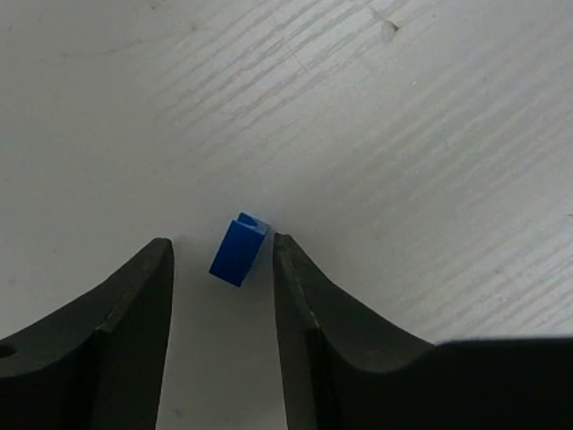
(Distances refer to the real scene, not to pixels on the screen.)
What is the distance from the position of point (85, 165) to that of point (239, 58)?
0.056 m

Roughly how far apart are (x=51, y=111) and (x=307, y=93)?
0.253 feet

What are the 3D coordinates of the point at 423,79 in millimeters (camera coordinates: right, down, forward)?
(37, -37, 149)

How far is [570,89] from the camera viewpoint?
0.147 metres

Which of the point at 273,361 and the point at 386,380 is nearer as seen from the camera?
the point at 386,380

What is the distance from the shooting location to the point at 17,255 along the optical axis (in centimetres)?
16.3

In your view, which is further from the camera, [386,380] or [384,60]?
[384,60]

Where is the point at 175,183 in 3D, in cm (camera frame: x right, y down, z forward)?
(-3.3, -0.9, 15.7)

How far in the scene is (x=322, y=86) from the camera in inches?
5.92

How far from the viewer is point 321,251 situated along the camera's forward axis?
15.7 cm

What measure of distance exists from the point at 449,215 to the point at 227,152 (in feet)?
0.212

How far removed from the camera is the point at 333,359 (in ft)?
0.225

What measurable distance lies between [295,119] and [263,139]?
0.035 feet

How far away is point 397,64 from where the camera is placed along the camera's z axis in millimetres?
149

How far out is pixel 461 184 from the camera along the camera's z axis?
0.152m

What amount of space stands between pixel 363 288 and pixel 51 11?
0.402 feet

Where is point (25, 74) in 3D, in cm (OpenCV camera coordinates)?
(-7.9, -4.2, 15.4)

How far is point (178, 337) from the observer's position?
164mm

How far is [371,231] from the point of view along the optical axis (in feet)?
0.510
